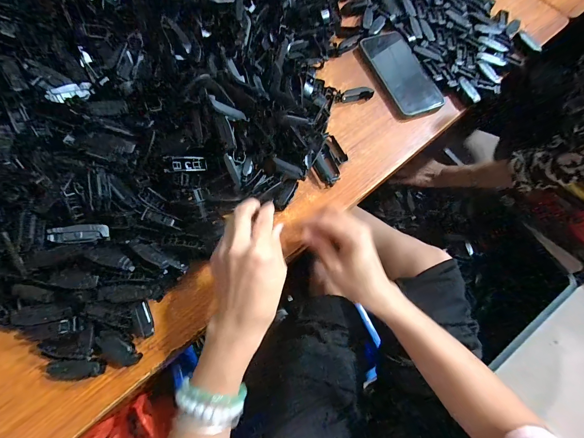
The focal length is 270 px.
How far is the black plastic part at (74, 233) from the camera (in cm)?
27.6
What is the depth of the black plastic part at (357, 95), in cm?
42.8
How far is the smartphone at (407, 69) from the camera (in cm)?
44.6
